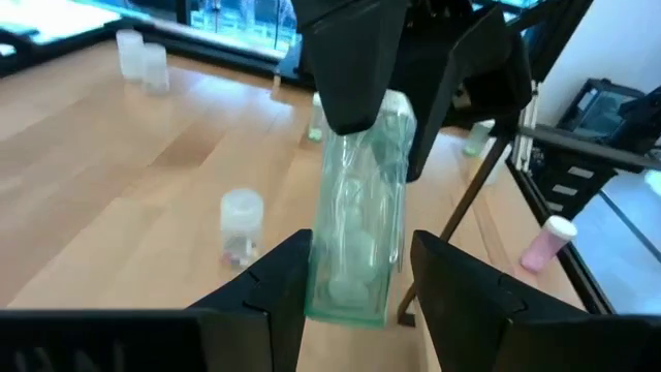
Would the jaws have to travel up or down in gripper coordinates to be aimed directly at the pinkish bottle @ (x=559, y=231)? down
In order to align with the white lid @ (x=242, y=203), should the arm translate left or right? left
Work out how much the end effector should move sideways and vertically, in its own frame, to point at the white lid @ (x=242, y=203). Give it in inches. 3.2 to the left; 1.6 down
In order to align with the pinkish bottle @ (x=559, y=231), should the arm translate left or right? right
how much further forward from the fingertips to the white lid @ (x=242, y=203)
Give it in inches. 5.5
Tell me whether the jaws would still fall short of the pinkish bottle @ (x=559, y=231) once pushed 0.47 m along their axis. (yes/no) no
